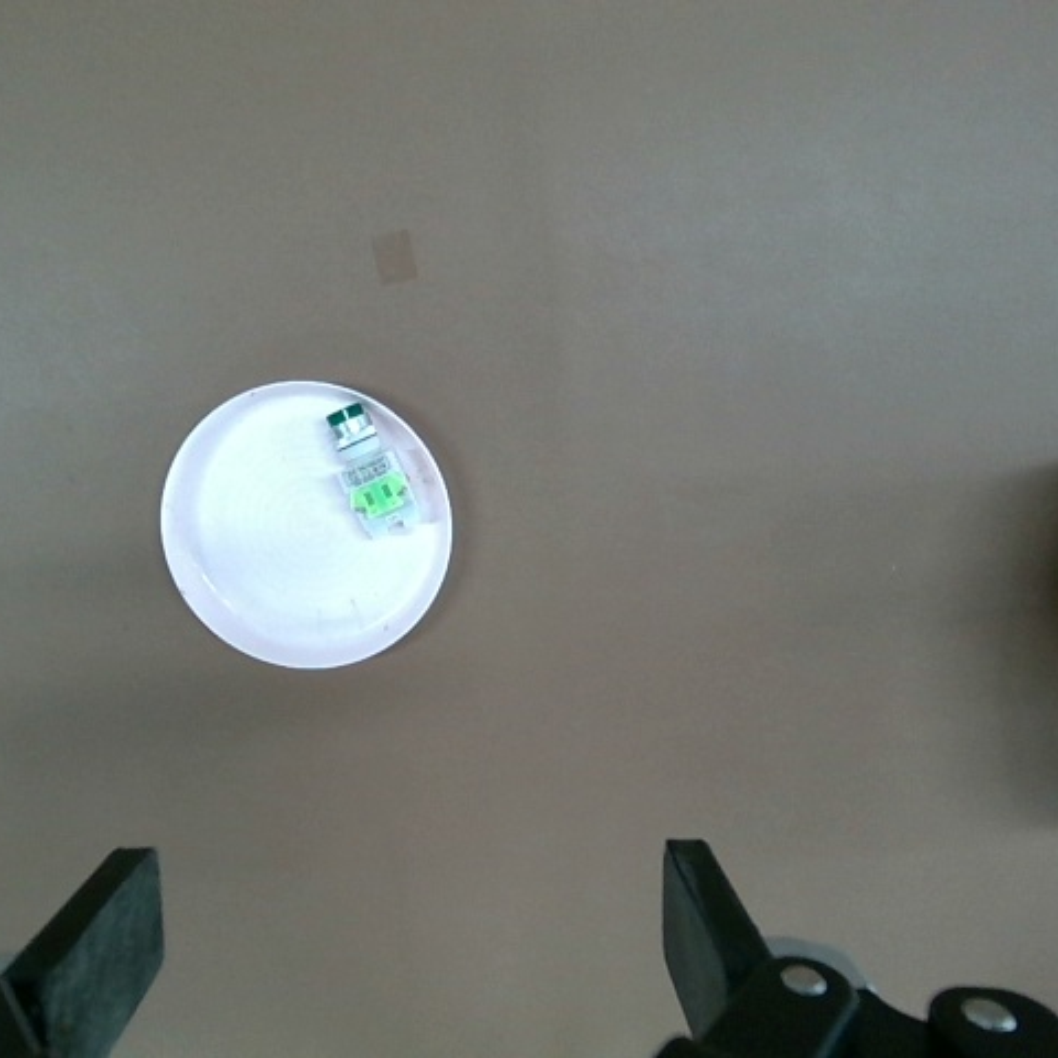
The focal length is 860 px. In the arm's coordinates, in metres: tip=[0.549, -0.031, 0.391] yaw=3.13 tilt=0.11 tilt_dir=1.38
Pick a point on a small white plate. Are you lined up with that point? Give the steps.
Small white plate: at (272, 556)
Spot straight below the gripper: (467, 516)
Gap right in the image ~ -0.128 m
Gap up in the image ~ -0.023 m
Image right, in the arm's axes = (cos(yaw), sin(yaw)) = (cos(3.13), sin(3.13)) = (-1.000, 0.012)
Image up, in the arm's axes = (-sin(yaw), cos(yaw)) = (-0.012, -1.000)
Move = gap right * image right + gap up * image up = -0.128 * (-1.000, 0.012) + (-0.023) * (-0.012, -1.000) = (0.128, 0.021) m
New position = tip + move = (0.549, -0.031) + (0.128, 0.021) = (0.677, -0.010) m
Distance to move = sqrt(0.128**2 + 0.021**2) = 0.130 m
Lined up (within 0.02 m)? 0.130 >= 0.02, so no
